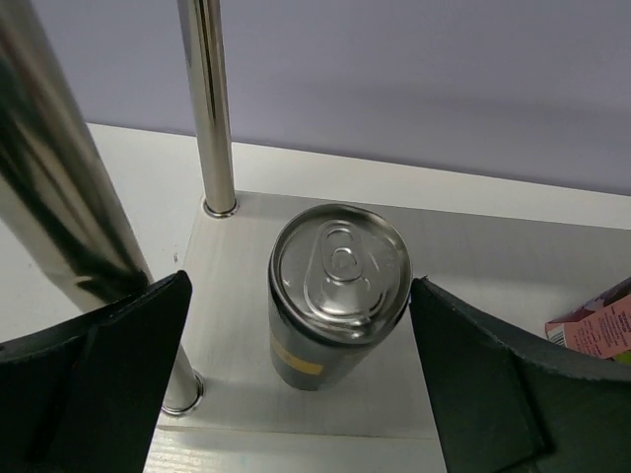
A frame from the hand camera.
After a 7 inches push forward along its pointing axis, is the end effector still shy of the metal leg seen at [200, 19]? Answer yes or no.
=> no
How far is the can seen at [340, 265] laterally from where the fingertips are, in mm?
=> Should be 16 millimeters right.
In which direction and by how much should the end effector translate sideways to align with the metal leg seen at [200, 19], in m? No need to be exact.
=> About 0.06 meters left, I think.
